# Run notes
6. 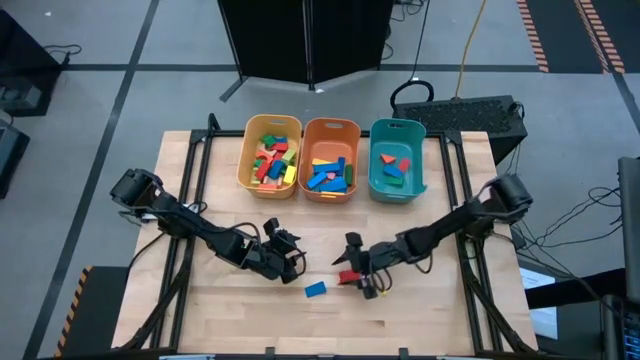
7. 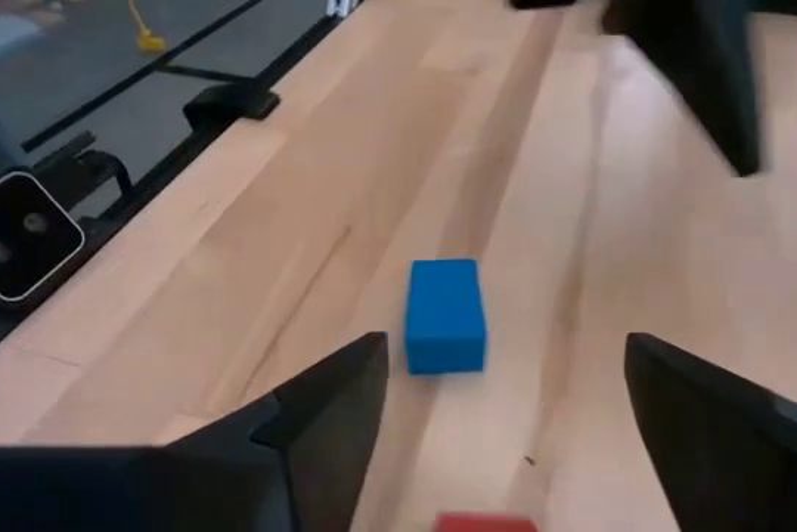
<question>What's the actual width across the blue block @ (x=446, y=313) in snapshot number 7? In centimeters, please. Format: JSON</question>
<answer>{"estimate_cm": 2.9}</answer>
